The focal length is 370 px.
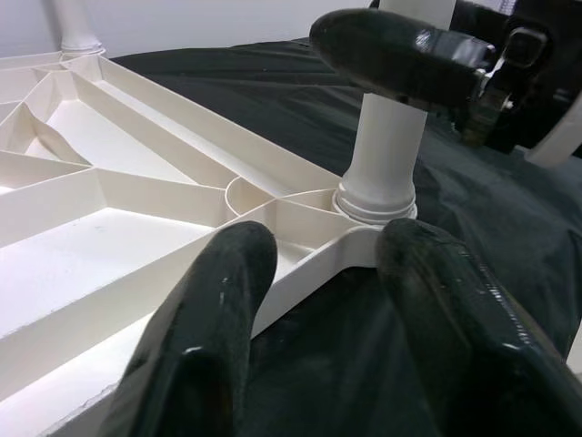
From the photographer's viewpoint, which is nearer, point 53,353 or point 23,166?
point 53,353

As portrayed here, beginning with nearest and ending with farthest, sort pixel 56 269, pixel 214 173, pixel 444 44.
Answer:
pixel 444 44
pixel 56 269
pixel 214 173

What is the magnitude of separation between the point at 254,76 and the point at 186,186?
14.10 inches

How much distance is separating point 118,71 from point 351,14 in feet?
1.212

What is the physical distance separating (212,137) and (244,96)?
0.560 feet

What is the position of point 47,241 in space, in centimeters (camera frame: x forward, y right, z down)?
(21.9, -14.6, 1.5)

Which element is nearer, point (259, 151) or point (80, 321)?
point (80, 321)

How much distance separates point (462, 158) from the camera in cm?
38.1

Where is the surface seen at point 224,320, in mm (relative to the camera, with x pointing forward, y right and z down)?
(61, -11, 17)

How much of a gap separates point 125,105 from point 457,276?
0.350 meters

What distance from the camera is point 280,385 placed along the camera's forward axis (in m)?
0.165

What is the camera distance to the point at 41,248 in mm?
214

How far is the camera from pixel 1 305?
179 mm

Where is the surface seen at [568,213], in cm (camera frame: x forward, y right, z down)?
(31.3, 23.6, -0.3)

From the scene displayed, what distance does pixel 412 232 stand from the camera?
8.5 centimetres

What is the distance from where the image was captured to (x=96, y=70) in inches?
17.60

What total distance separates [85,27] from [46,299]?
40.8 centimetres

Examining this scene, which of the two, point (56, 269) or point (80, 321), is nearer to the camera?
point (80, 321)

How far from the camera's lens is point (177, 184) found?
227 mm

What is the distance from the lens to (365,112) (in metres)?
0.198

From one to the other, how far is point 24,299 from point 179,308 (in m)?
0.170

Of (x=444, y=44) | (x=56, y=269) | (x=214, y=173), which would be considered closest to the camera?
(x=444, y=44)

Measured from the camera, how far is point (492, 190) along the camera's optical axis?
1.090 ft
